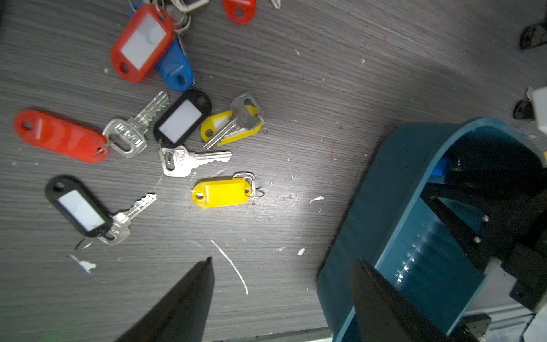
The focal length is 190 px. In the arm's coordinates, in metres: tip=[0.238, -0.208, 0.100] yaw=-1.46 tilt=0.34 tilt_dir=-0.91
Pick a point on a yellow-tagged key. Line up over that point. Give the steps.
Yellow-tagged key: pixel (232, 191)
Where the gripper would land: (250, 198)
Offset right in the picture ~ -0.015 m
Offset up in the picture ~ 0.009 m
Picture right, in the arm's axes = (cos(yaw), sin(yaw)) = (cos(-1.46), sin(-1.46)) = (0.111, -0.994)
Picture up, in the arm's axes = (-sin(yaw), cos(yaw)) = (0.994, 0.111)
Move = offset right * picture right + offset up * picture up = -0.015 * (0.111, -0.994) + 0.009 * (0.994, 0.111) = (0.007, 0.016) m
Goal = tip + move = (0.238, -0.208) + (0.007, 0.016) = (0.245, -0.192) m
Length of the move = sqrt(0.007**2 + 0.016**2) = 0.017 m
Already lined up (within 0.02 m)? 0.017 < 0.02, so yes
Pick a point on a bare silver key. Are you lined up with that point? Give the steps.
Bare silver key: pixel (179, 160)
Where the gripper would land: (250, 198)
Offset right in the picture ~ -0.054 m
Offset up in the picture ~ 0.037 m
Picture right, in the arm's axes = (cos(yaw), sin(yaw)) = (cos(-1.46), sin(-1.46)) = (0.111, -0.994)
Picture up, in the arm's axes = (-sin(yaw), cos(yaw)) = (0.994, 0.111)
Move = offset right * picture right + offset up * picture up = -0.054 * (0.111, -0.994) + 0.037 * (0.994, 0.111) = (0.031, 0.058) m
Goal = tip + move = (0.238, -0.208) + (0.031, 0.058) = (0.269, -0.150) m
Length of the move = sqrt(0.031**2 + 0.058**2) = 0.066 m
Lined up (within 0.02 m)? 0.066 >= 0.02, so no
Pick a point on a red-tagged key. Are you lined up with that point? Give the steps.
Red-tagged key: pixel (145, 39)
Where the gripper would land: (250, 198)
Offset right in the picture ~ -0.061 m
Offset up in the picture ~ 0.112 m
Picture right, in the arm's axes = (cos(yaw), sin(yaw)) = (cos(-1.46), sin(-1.46)) = (0.111, -0.994)
Picture up, in the arm's axes = (-sin(yaw), cos(yaw)) = (0.994, 0.111)
Move = offset right * picture right + offset up * picture up = -0.061 * (0.111, -0.994) + 0.112 * (0.994, 0.111) = (0.105, 0.073) m
Goal = tip + move = (0.238, -0.208) + (0.105, 0.073) = (0.343, -0.135) m
Length of the move = sqrt(0.105**2 + 0.073**2) = 0.128 m
Lined up (within 0.02 m)? 0.128 >= 0.02, so no
